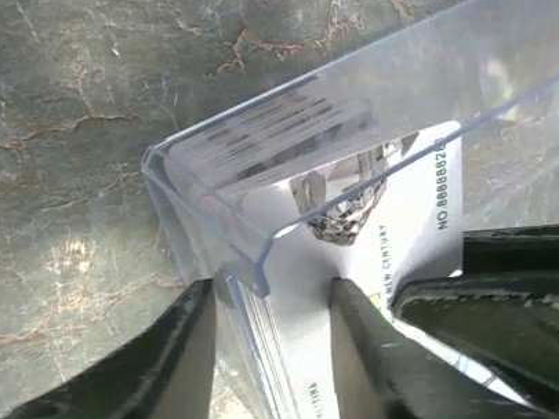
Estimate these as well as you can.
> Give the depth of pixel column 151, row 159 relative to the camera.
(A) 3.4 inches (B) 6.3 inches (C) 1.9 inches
(B) 6.3 inches
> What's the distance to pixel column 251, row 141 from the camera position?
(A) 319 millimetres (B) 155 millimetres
(B) 155 millimetres
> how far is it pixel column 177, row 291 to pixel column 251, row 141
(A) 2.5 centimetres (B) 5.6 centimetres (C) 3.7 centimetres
(B) 5.6 centimetres
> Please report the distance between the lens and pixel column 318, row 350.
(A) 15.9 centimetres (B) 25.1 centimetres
(A) 15.9 centimetres
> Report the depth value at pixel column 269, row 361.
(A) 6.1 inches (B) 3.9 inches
(A) 6.1 inches
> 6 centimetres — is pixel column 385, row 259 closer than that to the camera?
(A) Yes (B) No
(B) No
